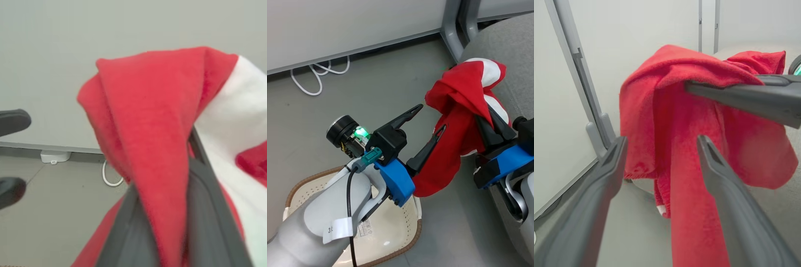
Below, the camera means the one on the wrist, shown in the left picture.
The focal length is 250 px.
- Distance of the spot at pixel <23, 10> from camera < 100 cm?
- Yes.
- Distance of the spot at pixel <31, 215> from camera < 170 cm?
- Yes.
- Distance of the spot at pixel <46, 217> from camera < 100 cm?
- Yes.
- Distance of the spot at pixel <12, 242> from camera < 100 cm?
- Yes.
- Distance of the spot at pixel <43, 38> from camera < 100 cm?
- Yes.
